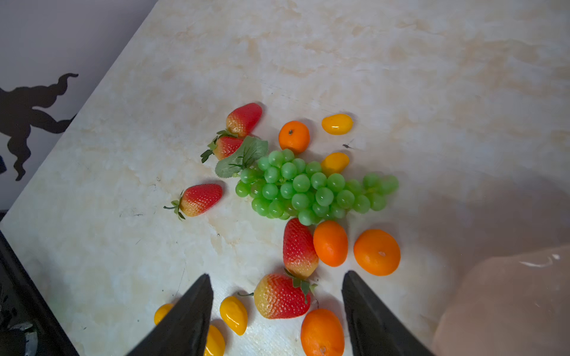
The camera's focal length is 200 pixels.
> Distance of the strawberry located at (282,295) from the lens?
21.4 cm
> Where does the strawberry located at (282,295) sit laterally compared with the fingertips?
right 0.3 cm
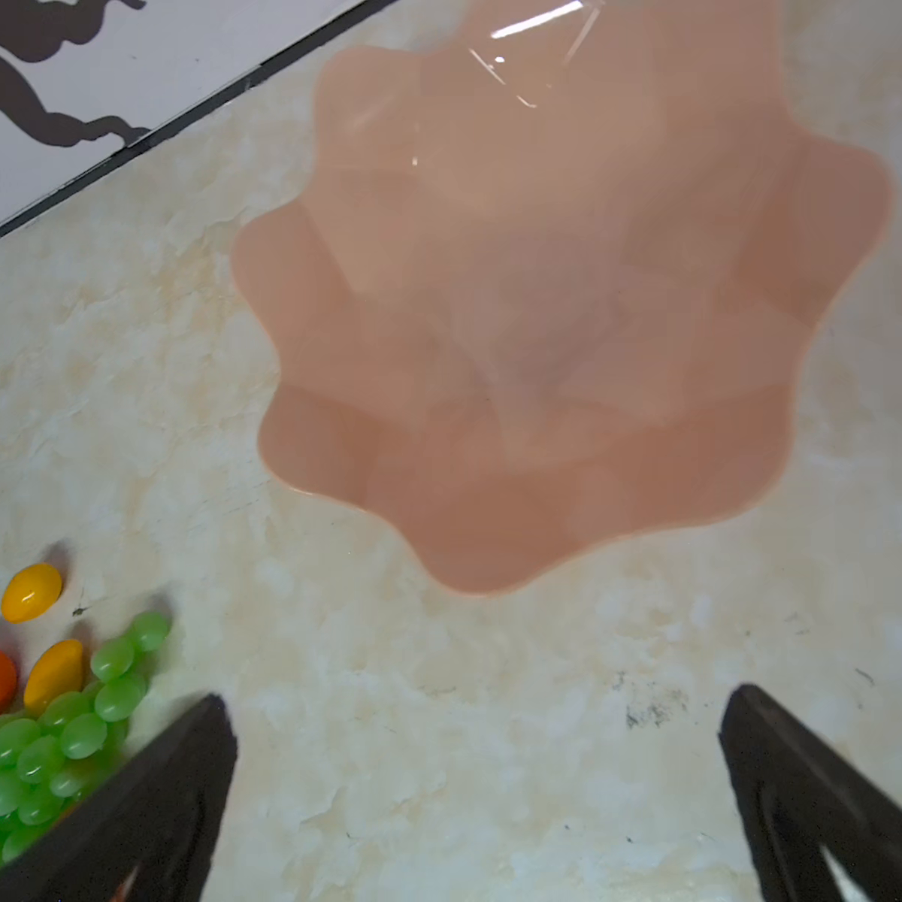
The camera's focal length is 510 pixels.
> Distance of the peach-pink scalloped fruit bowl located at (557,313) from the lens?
26.3 cm
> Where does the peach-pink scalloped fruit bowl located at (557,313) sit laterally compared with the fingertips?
right 3.7 cm
